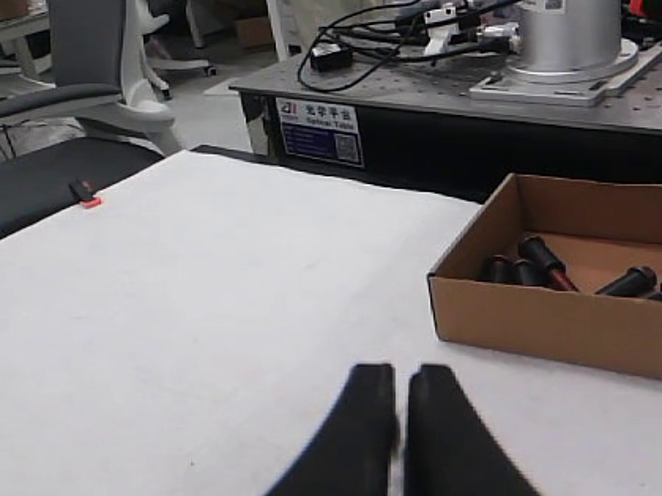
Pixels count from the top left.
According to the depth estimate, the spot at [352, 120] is 80.9 cm from the camera.
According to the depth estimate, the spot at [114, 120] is 166.7 cm from the camera.
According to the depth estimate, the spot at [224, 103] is 394.3 cm from the camera.
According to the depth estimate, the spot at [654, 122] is 59.4 cm from the camera.
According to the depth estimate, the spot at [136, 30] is 172.1 cm from the camera.
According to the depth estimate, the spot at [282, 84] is 88.7 cm from the camera.
